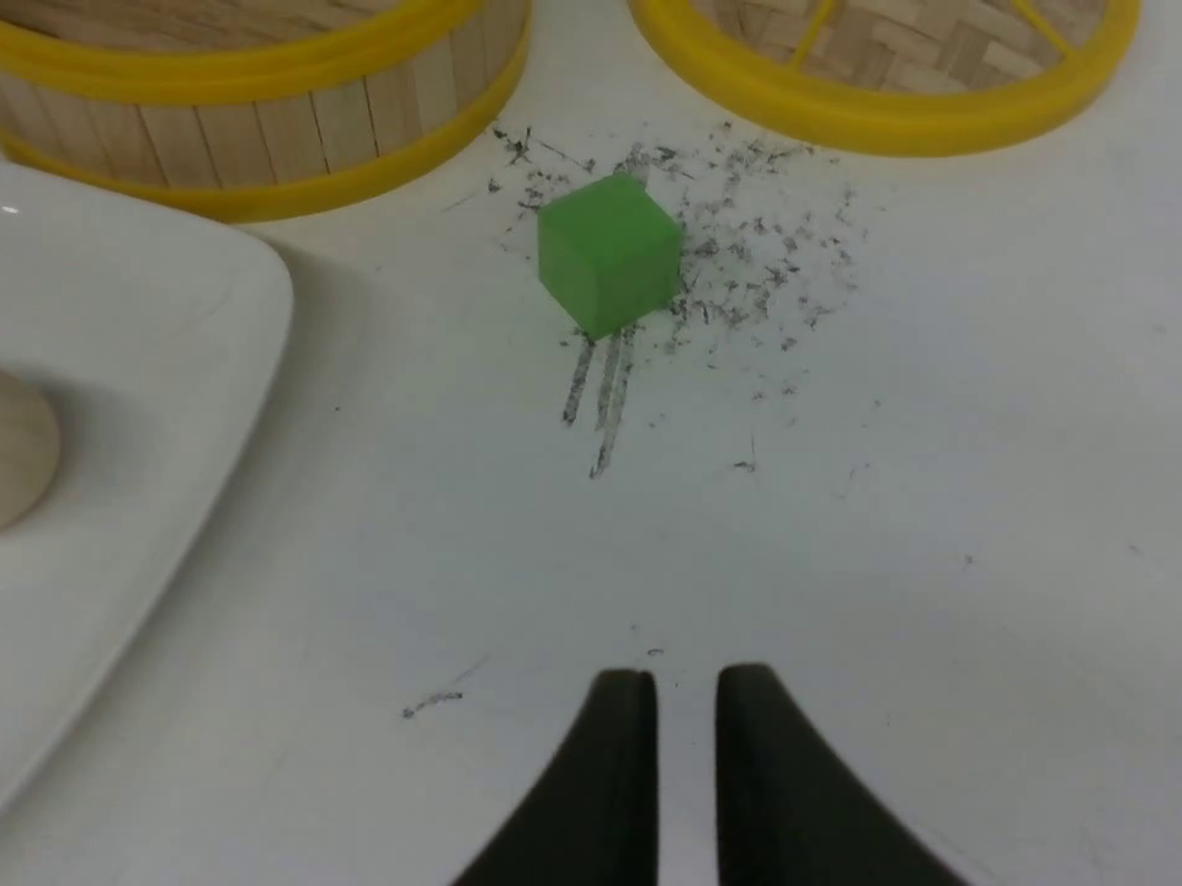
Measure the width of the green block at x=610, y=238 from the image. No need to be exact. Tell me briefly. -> A gripper closing on the green block at x=610, y=238 needs an opening of about 2in.
